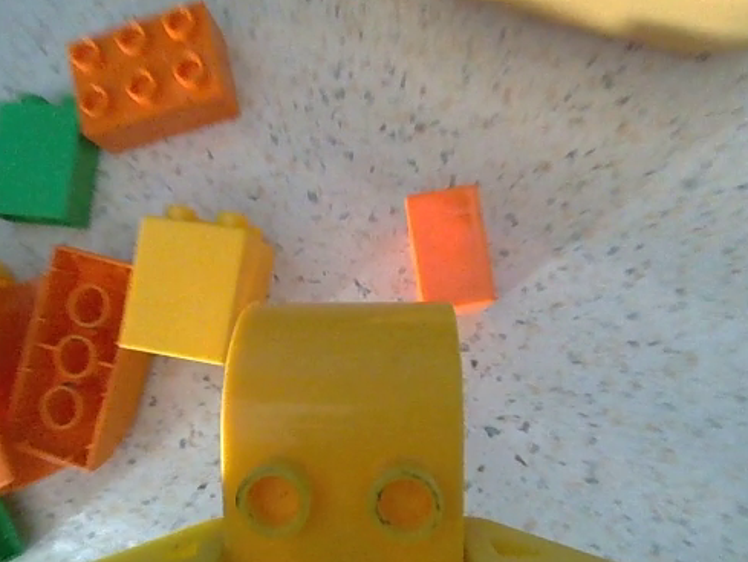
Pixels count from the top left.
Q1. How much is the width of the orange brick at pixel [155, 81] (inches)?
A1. 2 inches

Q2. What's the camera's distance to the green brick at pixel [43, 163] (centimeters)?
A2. 19 centimeters

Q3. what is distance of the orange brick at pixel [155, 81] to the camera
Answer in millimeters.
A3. 182 millimeters

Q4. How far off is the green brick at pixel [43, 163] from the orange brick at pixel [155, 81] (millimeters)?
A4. 47 millimeters

